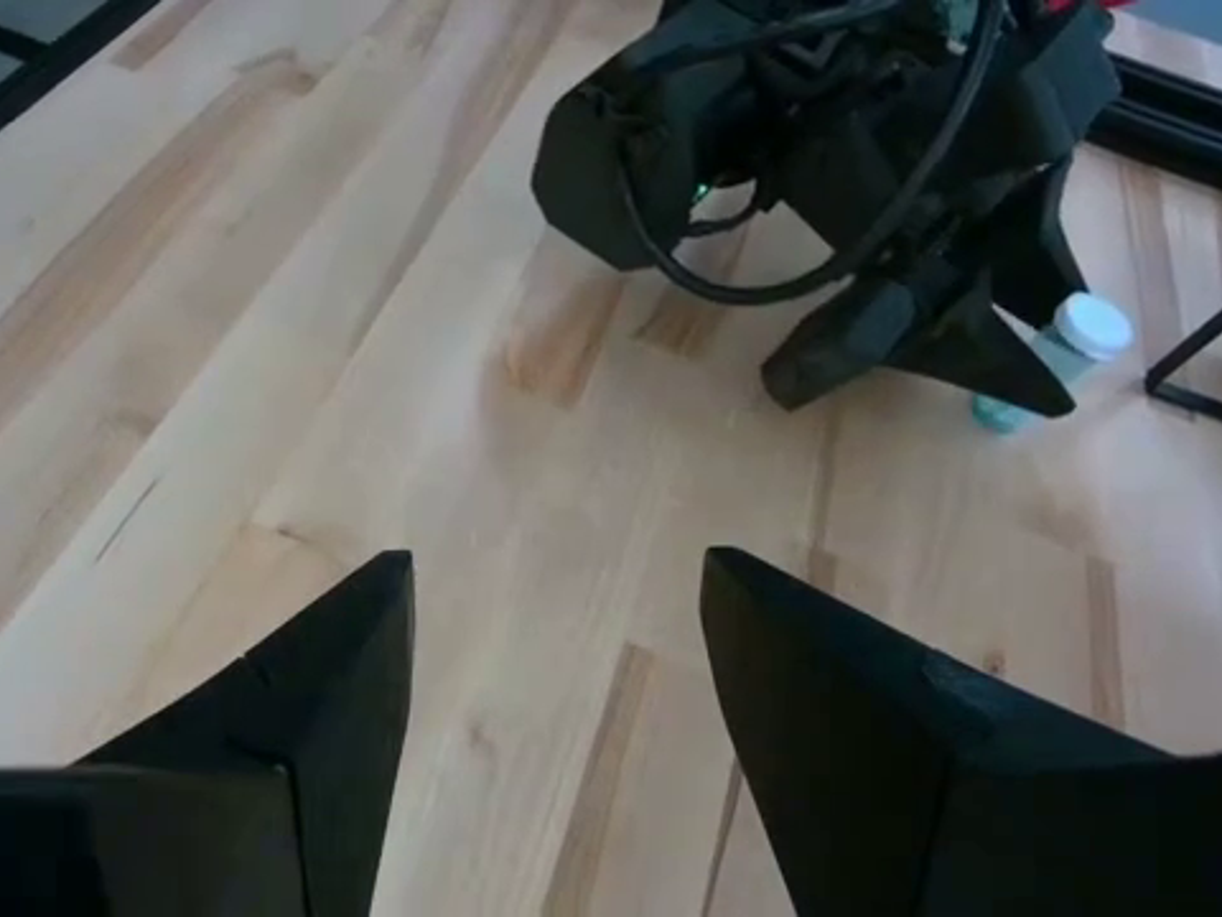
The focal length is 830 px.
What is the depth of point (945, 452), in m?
0.34
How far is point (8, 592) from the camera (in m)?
0.25
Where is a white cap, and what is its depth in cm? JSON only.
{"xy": [1095, 327], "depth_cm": 30.4}
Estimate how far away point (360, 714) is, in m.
0.08
